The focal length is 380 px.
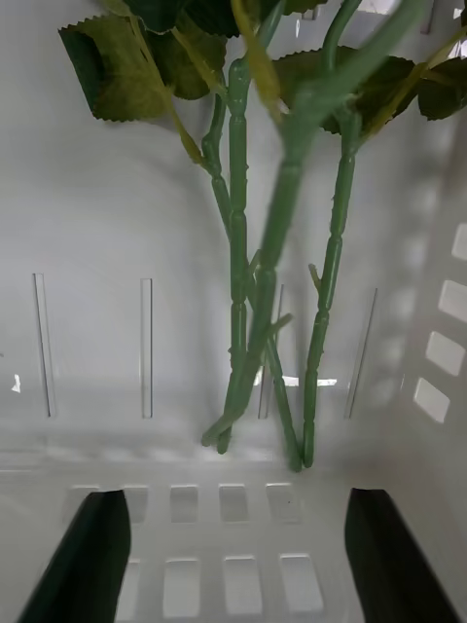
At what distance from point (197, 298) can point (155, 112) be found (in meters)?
0.078

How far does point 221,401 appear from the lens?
19.7cm

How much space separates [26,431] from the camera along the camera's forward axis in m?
0.193

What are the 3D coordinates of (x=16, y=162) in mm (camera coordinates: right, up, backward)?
(-85, 60, -151)

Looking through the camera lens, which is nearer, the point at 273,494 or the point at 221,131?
the point at 221,131

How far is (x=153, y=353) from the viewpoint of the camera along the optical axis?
0.184 meters

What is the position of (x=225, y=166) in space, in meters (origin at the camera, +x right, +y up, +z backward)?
(-0.001, 0.060, -0.158)

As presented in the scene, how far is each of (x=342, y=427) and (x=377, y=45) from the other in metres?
0.179

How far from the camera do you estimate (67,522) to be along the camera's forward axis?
0.179 metres

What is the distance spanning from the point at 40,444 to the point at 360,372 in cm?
17.0

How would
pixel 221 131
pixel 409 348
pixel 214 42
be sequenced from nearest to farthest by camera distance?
pixel 214 42 → pixel 221 131 → pixel 409 348

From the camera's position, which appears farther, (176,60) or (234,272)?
(234,272)

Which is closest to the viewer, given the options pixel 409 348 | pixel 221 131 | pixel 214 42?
pixel 214 42

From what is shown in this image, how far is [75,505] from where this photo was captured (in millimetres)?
186

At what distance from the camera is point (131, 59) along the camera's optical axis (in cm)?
12.6

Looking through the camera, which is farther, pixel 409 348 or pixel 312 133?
pixel 409 348

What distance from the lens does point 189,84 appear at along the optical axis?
13.1 cm

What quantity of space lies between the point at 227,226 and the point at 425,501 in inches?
6.43

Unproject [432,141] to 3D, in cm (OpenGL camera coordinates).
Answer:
(8.8, 7.4, -16.4)

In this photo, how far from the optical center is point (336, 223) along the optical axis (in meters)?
0.170

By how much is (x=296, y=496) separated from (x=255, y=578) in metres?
0.048

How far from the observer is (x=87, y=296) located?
172mm

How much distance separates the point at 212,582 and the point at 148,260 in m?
0.140
